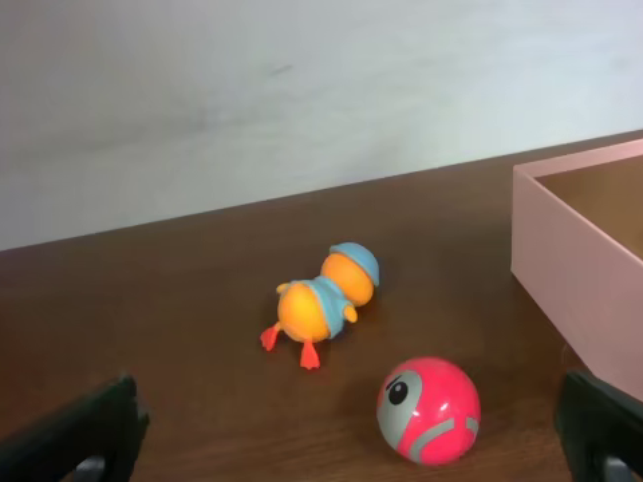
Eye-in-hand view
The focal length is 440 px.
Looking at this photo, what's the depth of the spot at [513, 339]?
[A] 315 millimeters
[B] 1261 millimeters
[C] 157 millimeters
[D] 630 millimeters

[A]

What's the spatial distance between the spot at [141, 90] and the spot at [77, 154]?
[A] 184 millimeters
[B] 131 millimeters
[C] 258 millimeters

[B]

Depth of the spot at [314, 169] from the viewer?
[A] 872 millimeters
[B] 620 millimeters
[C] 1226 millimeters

[B]

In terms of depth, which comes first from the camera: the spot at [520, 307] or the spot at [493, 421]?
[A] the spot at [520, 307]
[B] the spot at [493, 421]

[B]

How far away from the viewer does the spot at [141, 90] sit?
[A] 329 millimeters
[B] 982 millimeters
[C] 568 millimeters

[C]

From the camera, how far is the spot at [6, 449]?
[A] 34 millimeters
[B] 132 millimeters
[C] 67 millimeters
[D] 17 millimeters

[C]

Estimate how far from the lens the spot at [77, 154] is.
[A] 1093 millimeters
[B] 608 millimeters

[B]

